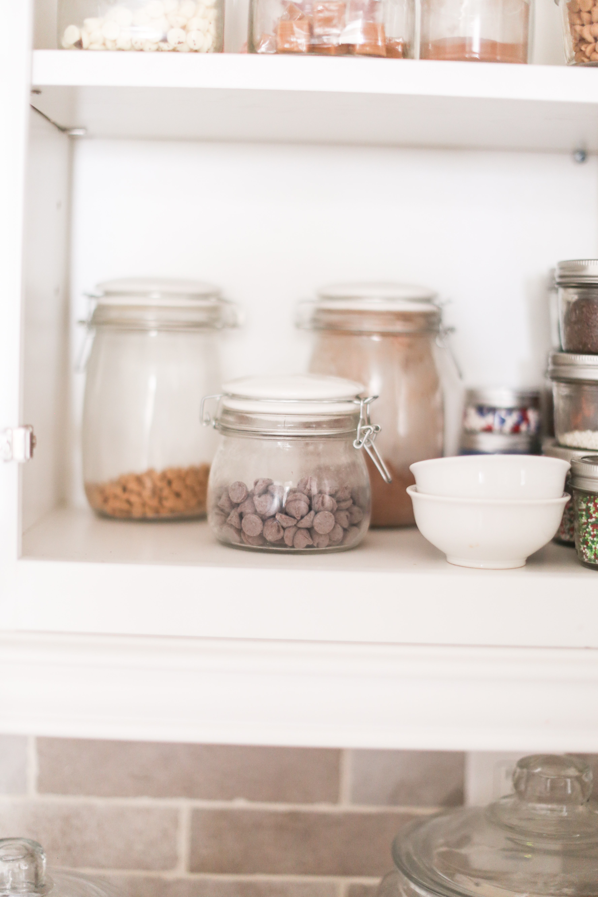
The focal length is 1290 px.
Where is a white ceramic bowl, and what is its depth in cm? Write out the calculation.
Position in the image: (486, 527)
Edges: (416, 522), (556, 531)
Size in pixels = sqrt((556 - 416)^2 + (531 - 522)^2) = 140 px
True size: about 9.3 cm
Depth = focal length * true size / size in pixels = 1290 * 9.3 / 140 = 85.7 cm
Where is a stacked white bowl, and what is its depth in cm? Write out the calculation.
Position in the image: (489, 507)
Edges: (414, 510), (567, 501)
Size in pixels = sqrt((567 - 414)^2 + (510 - 501)^2) = 153 px
True size: about 10.2 cm
Depth = focal length * true size / size in pixels = 1290 * 10.2 / 153 = 86.0 cm
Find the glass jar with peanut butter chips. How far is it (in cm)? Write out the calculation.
Position in the image: (151, 396)
Edges: (138, 518), (163, 280)
Size in pixels = sqrt((163 - 138)^2 + (518 - 280)^2) = 239 px
True size: about 18.7 cm
Depth = focal length * true size / size in pixels = 1290 * 18.7 / 239 = 100.9 cm
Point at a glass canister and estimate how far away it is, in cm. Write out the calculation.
Position in the image: (391, 373)
Edges: (362, 283), (414, 522)
Size in pixels = sqrt((414 - 362)^2 + (522 - 283)^2) = 245 px
True size: about 18.7 cm
Depth = focal length * true size / size in pixels = 1290 * 18.7 / 245 = 98.5 cm
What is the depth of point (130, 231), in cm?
104.8
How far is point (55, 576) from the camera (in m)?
0.844
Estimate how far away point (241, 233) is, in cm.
105.0
